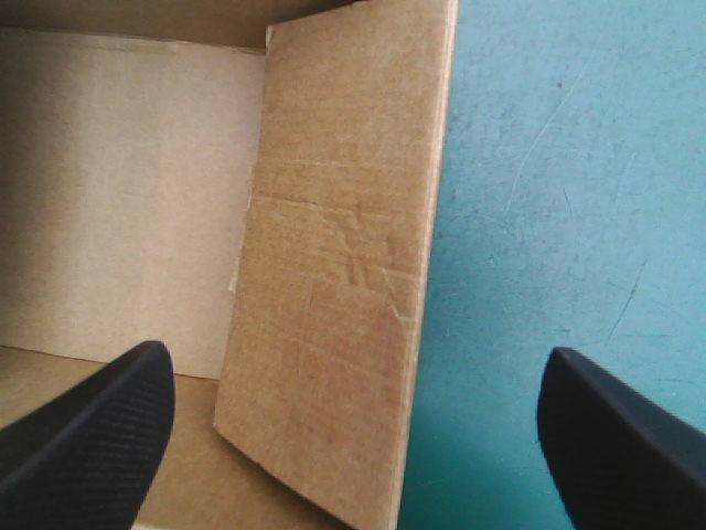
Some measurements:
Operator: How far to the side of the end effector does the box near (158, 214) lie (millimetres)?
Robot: About 106 millimetres left.
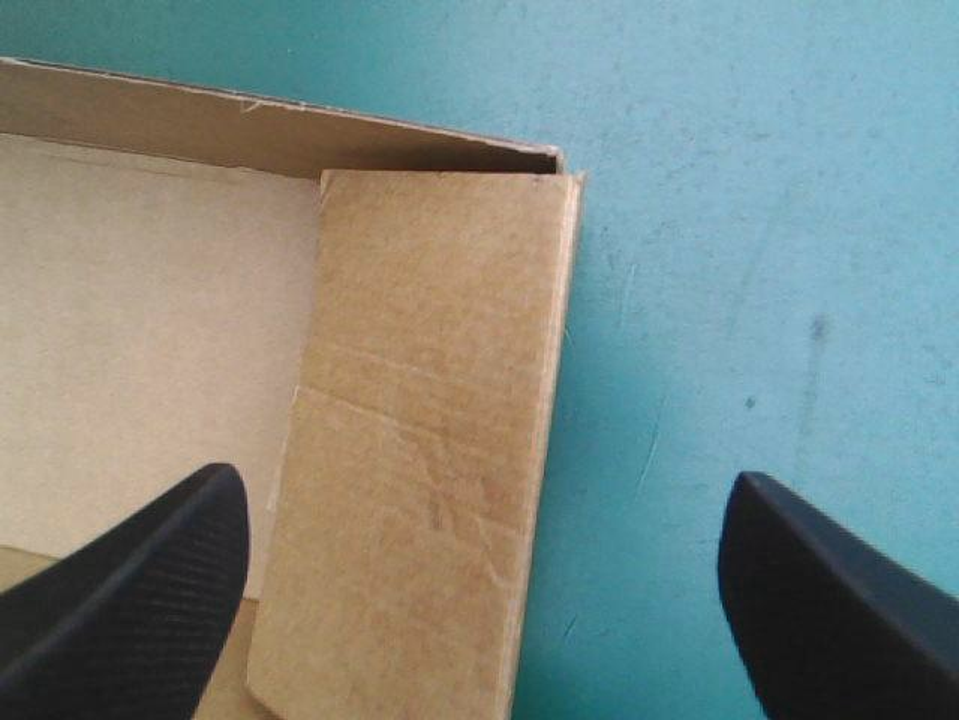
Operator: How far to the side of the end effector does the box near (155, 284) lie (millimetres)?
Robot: About 137 millimetres left.
